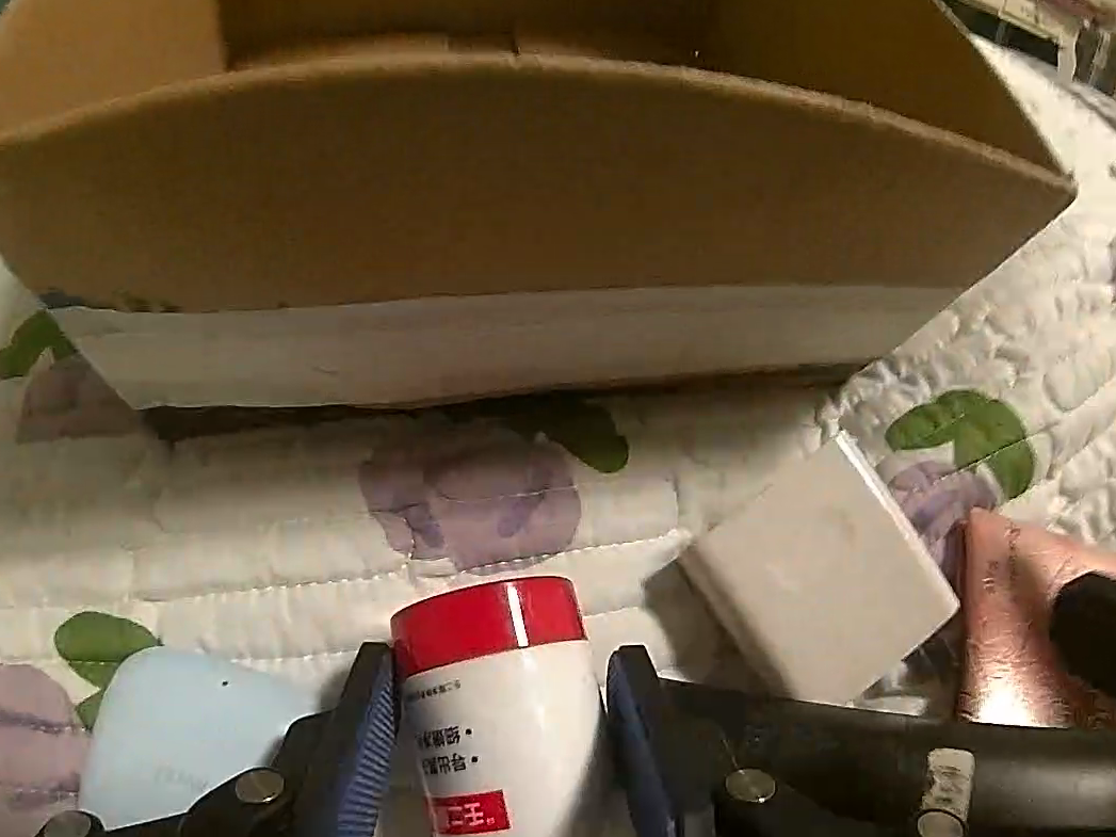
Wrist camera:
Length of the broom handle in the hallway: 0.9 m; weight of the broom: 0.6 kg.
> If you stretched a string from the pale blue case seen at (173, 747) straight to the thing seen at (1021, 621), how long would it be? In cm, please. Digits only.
18.6
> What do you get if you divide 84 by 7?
12
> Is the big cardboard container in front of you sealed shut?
No, it's open
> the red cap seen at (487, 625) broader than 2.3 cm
Nope
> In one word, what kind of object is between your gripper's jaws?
Bottle
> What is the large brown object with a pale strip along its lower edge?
A cardboard box
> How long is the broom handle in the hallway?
The broom handle in the hallway is 0.9 m long.
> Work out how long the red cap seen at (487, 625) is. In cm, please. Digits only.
3.3
